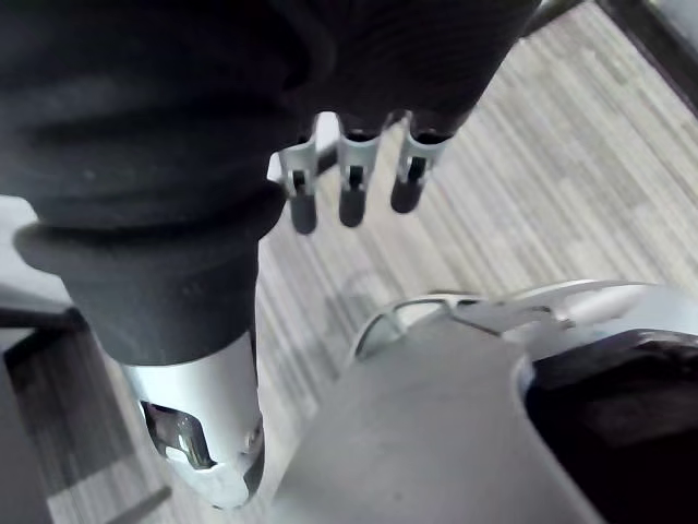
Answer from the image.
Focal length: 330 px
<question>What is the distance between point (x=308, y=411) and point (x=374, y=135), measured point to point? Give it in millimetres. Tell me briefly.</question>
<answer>Straight line: 530 millimeters.</answer>
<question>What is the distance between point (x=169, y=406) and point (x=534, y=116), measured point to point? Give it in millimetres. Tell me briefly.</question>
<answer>Straight line: 714 millimeters.</answer>
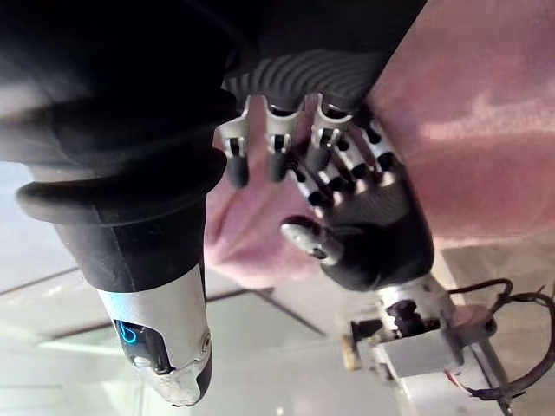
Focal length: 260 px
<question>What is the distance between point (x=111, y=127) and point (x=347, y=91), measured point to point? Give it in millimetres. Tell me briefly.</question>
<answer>Straight line: 72 millimeters.</answer>
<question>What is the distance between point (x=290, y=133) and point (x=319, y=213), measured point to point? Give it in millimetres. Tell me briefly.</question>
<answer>Straight line: 91 millimeters.</answer>
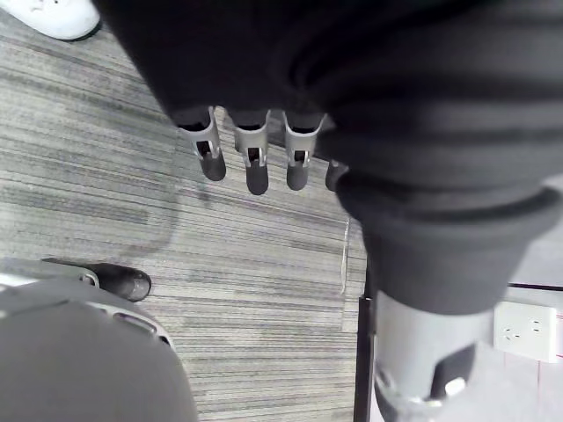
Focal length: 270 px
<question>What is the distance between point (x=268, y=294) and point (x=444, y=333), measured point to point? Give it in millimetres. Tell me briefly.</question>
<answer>Straight line: 563 millimeters.</answer>
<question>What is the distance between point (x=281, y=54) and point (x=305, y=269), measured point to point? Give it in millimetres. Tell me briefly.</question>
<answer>Straight line: 608 millimeters.</answer>
